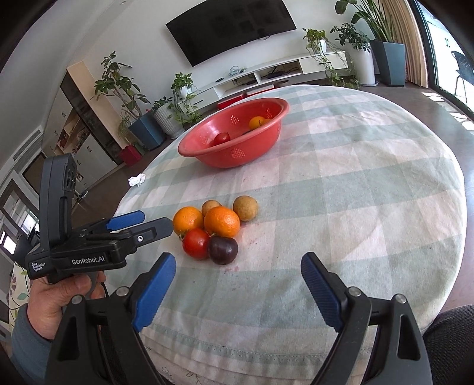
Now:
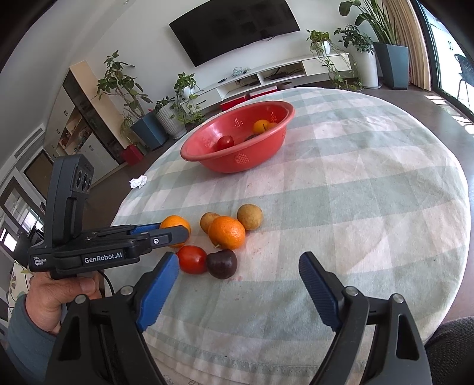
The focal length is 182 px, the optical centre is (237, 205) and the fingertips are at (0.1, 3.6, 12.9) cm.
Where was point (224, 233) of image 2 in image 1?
[218, 220]
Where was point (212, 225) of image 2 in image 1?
[207, 215]
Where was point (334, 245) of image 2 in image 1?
[329, 234]
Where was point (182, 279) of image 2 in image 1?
[180, 271]
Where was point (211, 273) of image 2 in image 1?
[212, 259]
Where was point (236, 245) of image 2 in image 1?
[230, 233]
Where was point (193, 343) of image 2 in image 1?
[190, 334]
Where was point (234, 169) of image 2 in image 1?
[231, 164]
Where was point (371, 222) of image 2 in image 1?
[365, 211]
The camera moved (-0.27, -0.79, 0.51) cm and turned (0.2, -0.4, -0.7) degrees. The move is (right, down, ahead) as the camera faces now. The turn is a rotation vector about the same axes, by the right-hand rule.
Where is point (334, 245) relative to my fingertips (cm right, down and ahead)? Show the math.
Match in image 1: (329, 234)
Lens distortion: too large to triangulate
Estimated depth ≈ 14.1 cm
Right of the camera ≈ 8.6 cm
Down from the camera ≈ 3.5 cm
Offset = (right, down, depth) − fingertips = (8.6, 3.5, 14.1) − (0.1, 3.6, 12.9) = (8.5, -0.1, 1.2) cm
If I closed now, would that point be between the fingertips? no
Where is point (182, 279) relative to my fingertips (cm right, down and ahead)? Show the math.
Match in image 1: (180, 271)
Lens distortion: small
Corrected for the turn = (180, 271) rotated by (-0.2, 0.4, 0.7) degrees = (181, 271)
Parallax in y = 271 − 279 = -8 px, too small to triangulate
Estimated depth ≈ 18.7 cm
Right of the camera ≈ -6.2 cm
Down from the camera ≈ 8.3 cm
Offset = (right, down, depth) − fingertips = (-6.2, 8.3, 18.7) − (0.1, 3.6, 12.9) = (-6.3, 4.7, 5.8) cm
If I closed now, would that point be between the fingertips? no
